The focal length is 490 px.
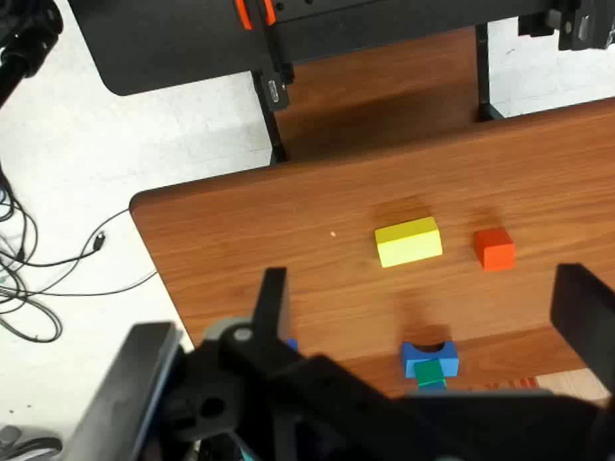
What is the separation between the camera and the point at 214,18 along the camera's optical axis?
458 millimetres

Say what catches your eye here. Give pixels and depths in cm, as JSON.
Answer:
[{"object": "red cube", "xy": [496, 250], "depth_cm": 46.8}, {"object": "yellow block", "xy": [410, 242], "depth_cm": 47.1}]

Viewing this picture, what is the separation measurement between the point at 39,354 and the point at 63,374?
111 mm

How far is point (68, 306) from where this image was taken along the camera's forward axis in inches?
62.09

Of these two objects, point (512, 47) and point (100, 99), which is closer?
point (512, 47)

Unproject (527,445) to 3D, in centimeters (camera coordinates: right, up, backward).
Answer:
(3.7, -3.6, -8.1)

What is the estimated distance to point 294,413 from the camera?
0.090 m

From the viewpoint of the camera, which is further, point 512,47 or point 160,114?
point 160,114

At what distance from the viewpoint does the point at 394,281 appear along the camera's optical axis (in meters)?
0.527

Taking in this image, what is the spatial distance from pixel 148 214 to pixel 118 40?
164mm

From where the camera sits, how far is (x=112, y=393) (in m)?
0.096

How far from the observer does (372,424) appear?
0.078 meters

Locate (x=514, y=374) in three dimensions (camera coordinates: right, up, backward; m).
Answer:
(0.262, -0.182, -0.603)

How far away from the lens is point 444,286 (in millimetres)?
530

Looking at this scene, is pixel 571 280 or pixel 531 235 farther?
pixel 531 235

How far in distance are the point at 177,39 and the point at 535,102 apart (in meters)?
0.997

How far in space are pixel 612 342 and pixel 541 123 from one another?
0.361 meters

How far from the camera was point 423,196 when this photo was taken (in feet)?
1.548
